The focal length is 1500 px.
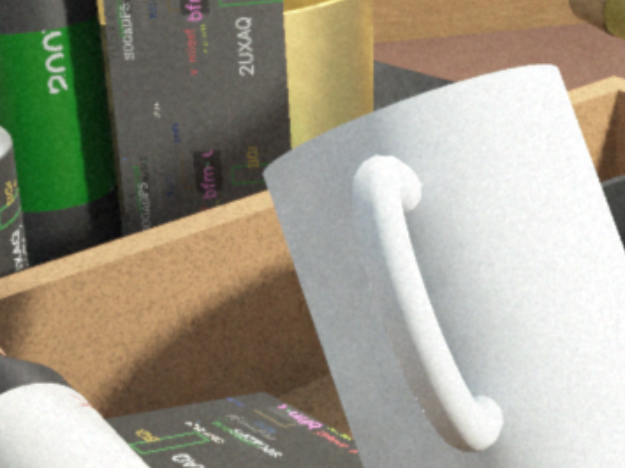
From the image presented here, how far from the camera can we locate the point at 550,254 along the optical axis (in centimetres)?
32.5

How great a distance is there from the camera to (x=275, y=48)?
598 mm

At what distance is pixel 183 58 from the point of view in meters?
0.595

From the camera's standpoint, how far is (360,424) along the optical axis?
343 mm

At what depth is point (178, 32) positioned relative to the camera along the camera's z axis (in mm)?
591

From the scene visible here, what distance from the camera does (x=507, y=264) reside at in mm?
322

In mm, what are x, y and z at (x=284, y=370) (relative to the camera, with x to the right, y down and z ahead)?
(-10, 49, 533)

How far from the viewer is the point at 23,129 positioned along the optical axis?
604 mm

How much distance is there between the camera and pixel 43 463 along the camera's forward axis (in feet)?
1.091

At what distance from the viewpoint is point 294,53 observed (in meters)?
0.691
